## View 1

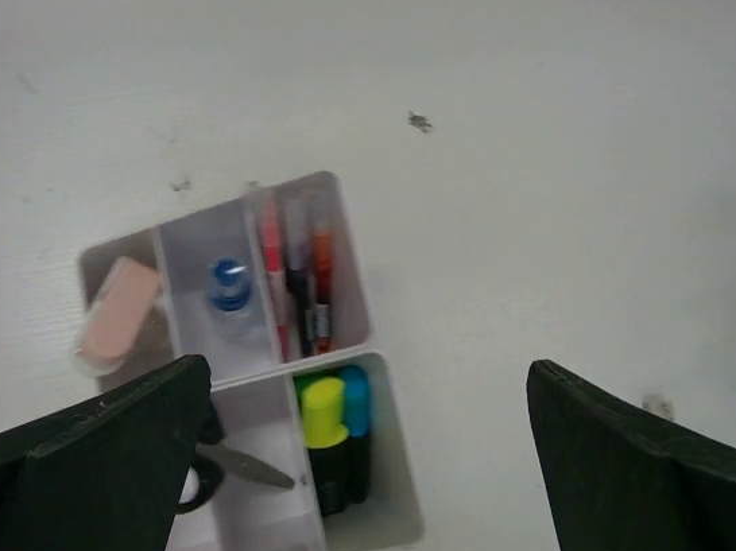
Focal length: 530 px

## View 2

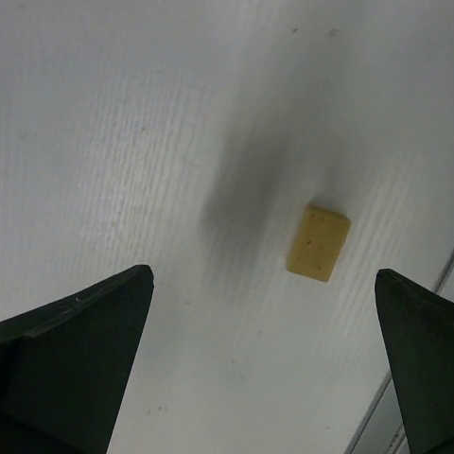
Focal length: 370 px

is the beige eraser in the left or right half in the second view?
right
